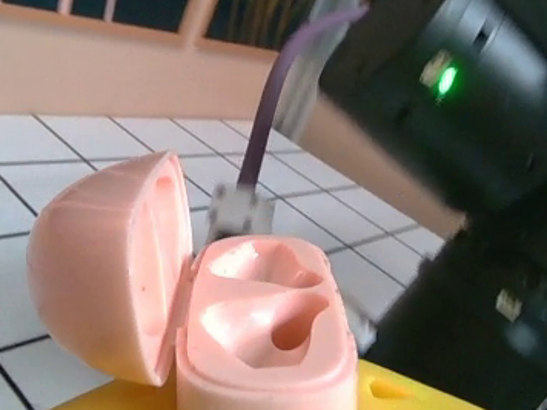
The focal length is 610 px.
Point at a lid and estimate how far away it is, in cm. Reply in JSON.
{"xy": [111, 247], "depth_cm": 6.6}
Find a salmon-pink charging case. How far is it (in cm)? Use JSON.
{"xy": [251, 324], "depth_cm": 7.5}
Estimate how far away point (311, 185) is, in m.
0.77
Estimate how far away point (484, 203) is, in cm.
17.9
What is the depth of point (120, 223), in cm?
6.7
